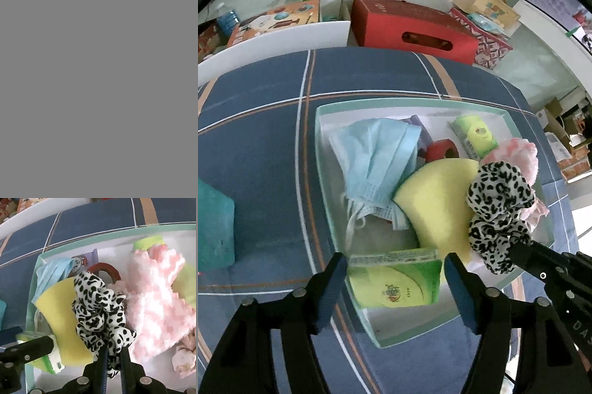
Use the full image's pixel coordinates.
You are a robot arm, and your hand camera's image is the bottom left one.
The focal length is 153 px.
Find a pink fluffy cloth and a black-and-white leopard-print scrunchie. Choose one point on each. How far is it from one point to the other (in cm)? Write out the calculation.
Pink fluffy cloth: at (157, 307), depth ≈ 13.7 cm
Black-and-white leopard-print scrunchie: at (101, 307), depth ≈ 12.7 cm
Difference across the image ≈ 5.2 cm
Depth difference = 13.7 − 12.7 = 1.0 cm
Distance = √(difference across the image² + depth difference²) = √(5.2² + 1.0²) = 5.3 cm
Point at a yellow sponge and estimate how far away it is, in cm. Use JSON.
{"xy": [62, 319], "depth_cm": 16.2}
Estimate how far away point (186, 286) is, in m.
0.18
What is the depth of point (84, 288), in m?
0.12
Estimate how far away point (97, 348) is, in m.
0.14
